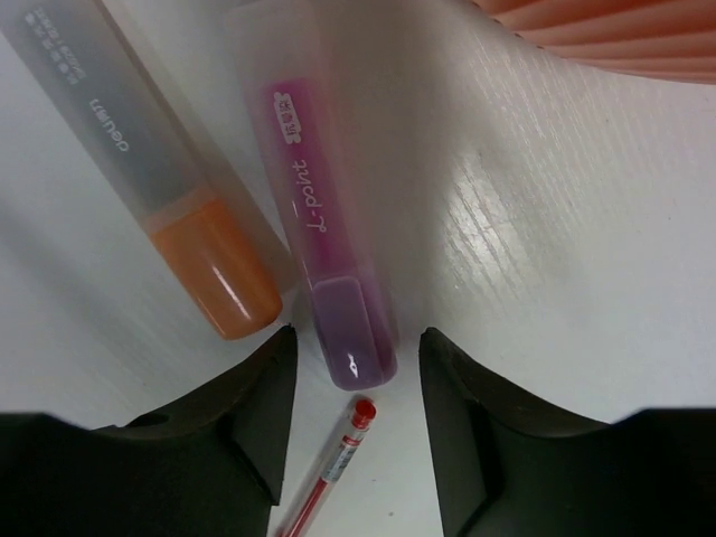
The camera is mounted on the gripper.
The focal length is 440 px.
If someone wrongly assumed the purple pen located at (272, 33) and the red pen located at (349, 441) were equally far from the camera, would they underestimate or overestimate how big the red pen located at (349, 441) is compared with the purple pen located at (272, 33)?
Underestimate

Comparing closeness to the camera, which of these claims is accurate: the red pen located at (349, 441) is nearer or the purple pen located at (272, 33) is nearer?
The purple pen is nearer

